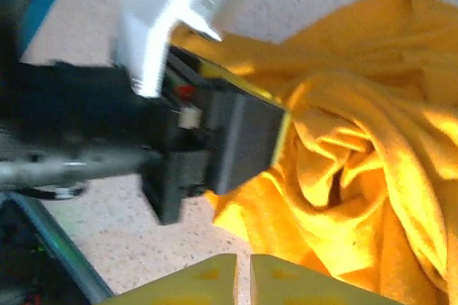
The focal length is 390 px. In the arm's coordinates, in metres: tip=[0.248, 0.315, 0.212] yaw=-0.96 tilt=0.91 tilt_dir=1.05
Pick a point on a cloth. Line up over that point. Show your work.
Cloth: pixel (415, 136)
Spot straight below the gripper: (372, 266)
Error right in the image ≈ 0.036 m
Error up in the image ≈ 0.060 m
Image right, in the arm's axes = (cos(yaw), sin(yaw)) = (cos(-0.96), sin(-0.96)) = (0.574, -0.819)
Image up, in the arm's axes = (-sin(yaw), cos(yaw)) = (0.819, 0.574)
Move = error right × image right + error up × image up = 0.036 × (0.574, -0.819) + 0.060 × (0.819, 0.574) = (0.070, 0.005) m
New position = tip + move = (0.248, 0.315) + (0.070, 0.005) = (0.318, 0.320) m
Distance to move = √(0.070² + 0.005²) = 0.070 m
Lined up to begin with (within 0.02 m)? 0.070 ≥ 0.02, so no
